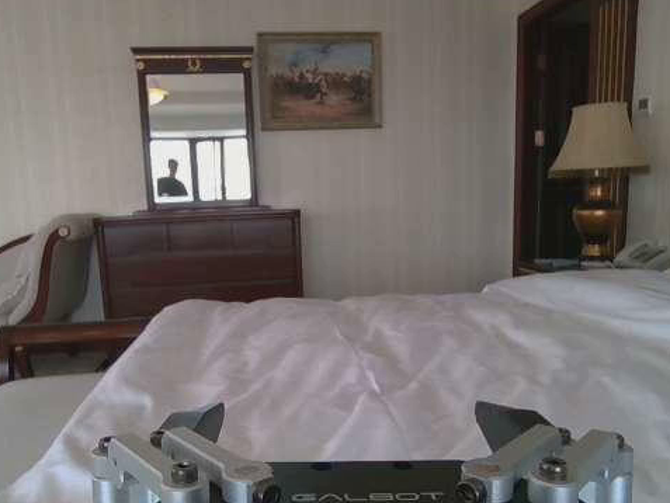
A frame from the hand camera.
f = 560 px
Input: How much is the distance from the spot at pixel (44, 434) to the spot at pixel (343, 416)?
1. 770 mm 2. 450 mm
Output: 1
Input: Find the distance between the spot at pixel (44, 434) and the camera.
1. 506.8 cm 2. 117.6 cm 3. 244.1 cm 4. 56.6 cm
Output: 2
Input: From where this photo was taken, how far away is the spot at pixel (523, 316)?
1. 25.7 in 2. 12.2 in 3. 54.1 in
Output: 3
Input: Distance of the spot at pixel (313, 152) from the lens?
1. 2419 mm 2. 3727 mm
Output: 2
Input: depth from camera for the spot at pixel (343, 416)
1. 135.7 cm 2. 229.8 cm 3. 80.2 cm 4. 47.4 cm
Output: 3
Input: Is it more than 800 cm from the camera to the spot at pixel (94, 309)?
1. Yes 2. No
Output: 2
